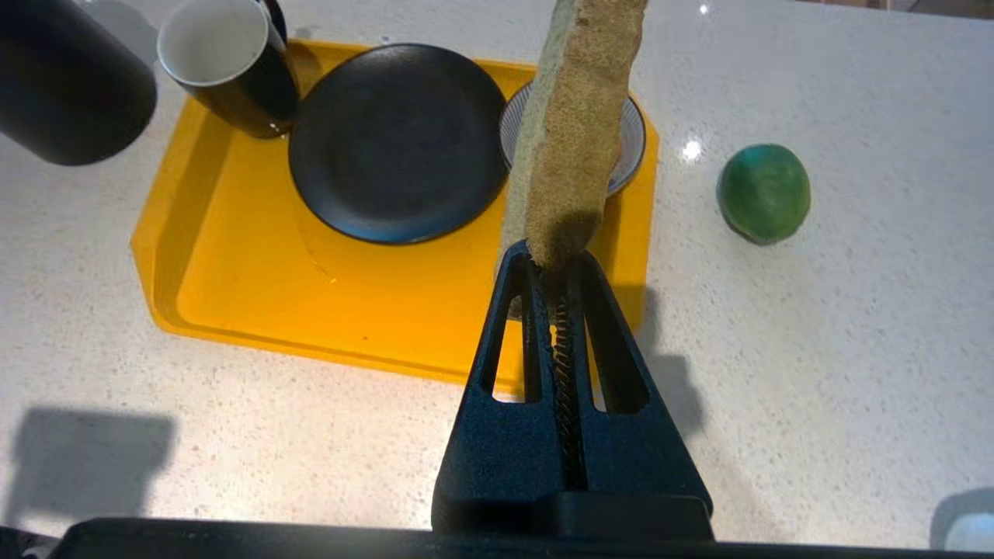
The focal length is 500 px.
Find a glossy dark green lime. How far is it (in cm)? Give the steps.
Location: (762, 192)
Edges: (742, 149), (787, 238)
Apparent size = √((787 − 742)² + (238 − 149)²) = 100 px
Physical size ≈ 8.1 cm
Distance = focal length × physical size ÷ apparent size = 500 × 8.1 ÷ 100 = 40.5 cm
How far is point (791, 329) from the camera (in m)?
0.420
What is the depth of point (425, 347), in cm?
42.5
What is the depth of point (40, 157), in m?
0.479
